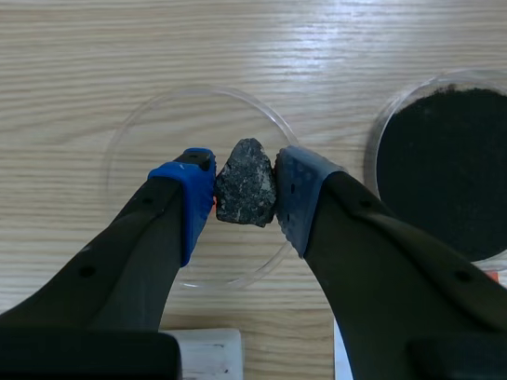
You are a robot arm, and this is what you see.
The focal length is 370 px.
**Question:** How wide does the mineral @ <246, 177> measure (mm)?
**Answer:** 22

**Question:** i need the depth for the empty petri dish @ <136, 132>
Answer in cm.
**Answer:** 17.0

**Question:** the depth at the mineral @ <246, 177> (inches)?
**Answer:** 5.3

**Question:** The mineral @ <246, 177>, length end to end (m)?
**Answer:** 0.033

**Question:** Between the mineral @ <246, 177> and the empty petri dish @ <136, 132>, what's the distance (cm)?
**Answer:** 6.3

